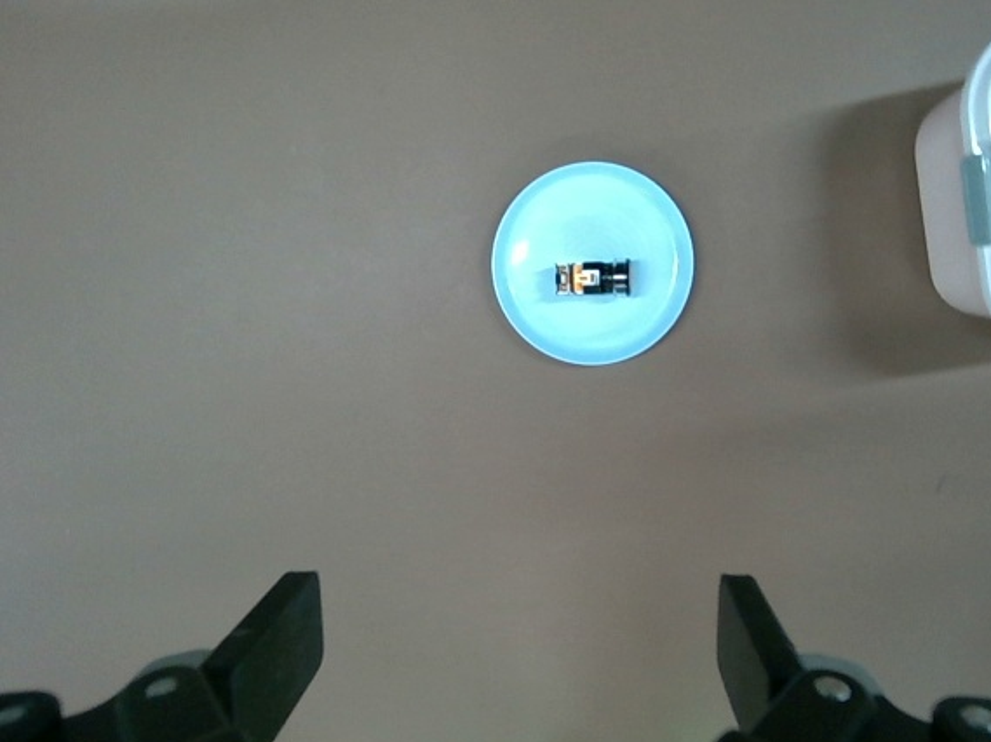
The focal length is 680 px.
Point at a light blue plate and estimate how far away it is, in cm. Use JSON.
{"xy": [586, 209], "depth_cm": 62.8}
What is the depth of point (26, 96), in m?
0.652
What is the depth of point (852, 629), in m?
0.667
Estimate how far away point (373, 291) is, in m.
0.656
